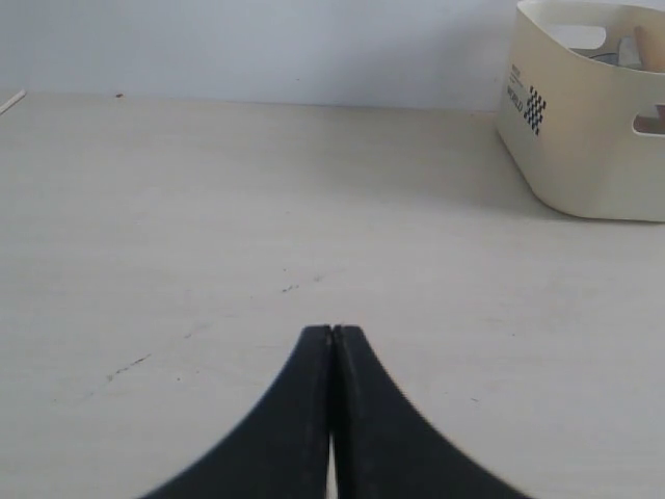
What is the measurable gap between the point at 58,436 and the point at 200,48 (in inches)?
18.62

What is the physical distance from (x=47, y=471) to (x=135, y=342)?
0.291 feet

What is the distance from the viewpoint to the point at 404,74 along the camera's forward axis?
0.639m

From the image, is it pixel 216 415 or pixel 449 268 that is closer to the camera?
pixel 216 415

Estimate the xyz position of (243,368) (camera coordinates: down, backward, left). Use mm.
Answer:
(89, -322, 54)

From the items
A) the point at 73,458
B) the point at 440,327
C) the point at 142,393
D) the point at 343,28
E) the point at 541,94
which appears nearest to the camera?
the point at 73,458

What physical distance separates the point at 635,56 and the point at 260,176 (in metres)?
0.336

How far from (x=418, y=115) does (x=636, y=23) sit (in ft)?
0.837

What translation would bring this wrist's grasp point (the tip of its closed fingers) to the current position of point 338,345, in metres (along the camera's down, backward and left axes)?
(-0.008, 0.016, 0.000)

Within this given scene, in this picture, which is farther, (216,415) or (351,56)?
(351,56)

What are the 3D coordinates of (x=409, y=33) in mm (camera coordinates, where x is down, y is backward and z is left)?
(-228, -610, -94)

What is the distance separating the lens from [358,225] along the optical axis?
1.478 ft

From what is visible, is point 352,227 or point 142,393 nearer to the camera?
point 142,393

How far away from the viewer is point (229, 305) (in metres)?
0.366

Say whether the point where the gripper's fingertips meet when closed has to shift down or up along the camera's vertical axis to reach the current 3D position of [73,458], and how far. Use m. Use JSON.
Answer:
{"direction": "down", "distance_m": 0.090}

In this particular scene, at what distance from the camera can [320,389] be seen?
3.47 inches

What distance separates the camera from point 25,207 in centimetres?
45.1

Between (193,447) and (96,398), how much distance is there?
0.069 meters

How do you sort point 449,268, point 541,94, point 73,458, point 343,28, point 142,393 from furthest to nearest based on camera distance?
1. point 343,28
2. point 541,94
3. point 449,268
4. point 142,393
5. point 73,458

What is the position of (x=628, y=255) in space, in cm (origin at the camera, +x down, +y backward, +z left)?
(2.4, -43.1, -24.9)

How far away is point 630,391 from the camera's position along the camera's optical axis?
0.319 m

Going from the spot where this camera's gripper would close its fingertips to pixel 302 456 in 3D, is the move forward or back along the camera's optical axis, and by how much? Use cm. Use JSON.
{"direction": "back", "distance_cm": 5.2}

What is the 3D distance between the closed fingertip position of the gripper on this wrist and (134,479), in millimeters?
202

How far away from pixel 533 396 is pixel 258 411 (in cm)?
27.9

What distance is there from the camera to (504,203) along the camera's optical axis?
1.608 ft

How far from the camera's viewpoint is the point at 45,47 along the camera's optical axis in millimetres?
620

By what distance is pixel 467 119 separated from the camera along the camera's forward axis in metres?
0.647
